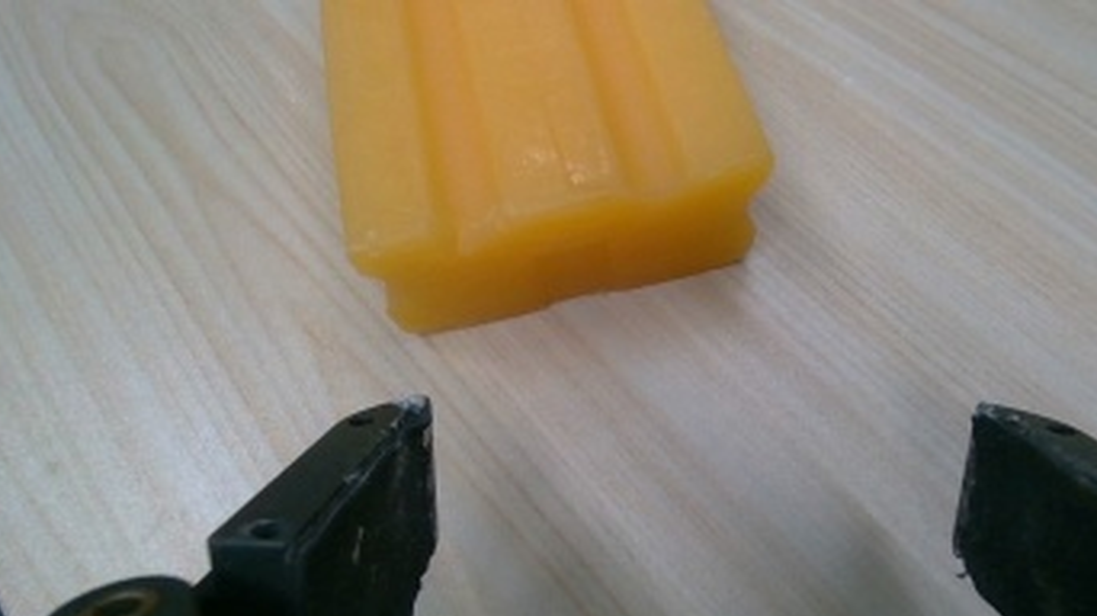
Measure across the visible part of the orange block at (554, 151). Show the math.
True size ≈ 7.1 cm
Endpoints: (336, 170), (762, 134)
Apparent size = sqrt((762 - 336)^2 + (170 - 134)^2) = 428 px
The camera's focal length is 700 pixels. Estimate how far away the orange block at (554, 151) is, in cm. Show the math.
Distance = focal length * true size / apparent size = 700 * 7.1 / 428 = 11.6 cm
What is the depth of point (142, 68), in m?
0.169
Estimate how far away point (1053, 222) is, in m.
0.139
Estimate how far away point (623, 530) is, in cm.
12.1
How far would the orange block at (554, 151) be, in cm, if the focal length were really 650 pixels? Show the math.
Distance = focal length * true size / apparent size = 650 * 7.1 / 428 = 10.8 cm
